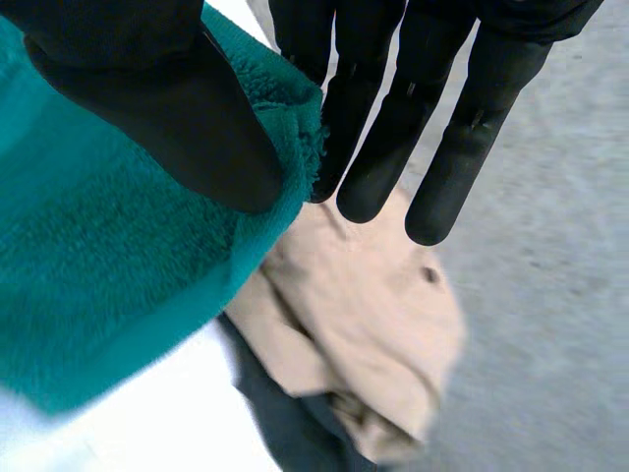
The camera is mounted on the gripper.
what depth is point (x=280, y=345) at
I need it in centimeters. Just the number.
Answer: 28
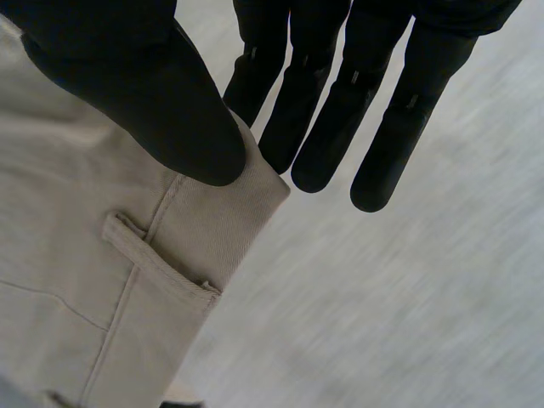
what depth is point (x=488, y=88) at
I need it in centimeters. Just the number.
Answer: 53
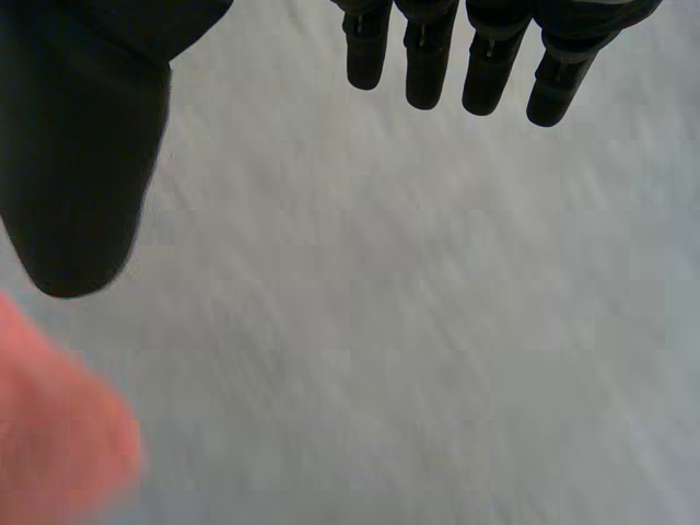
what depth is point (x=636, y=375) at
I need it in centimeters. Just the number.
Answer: 80
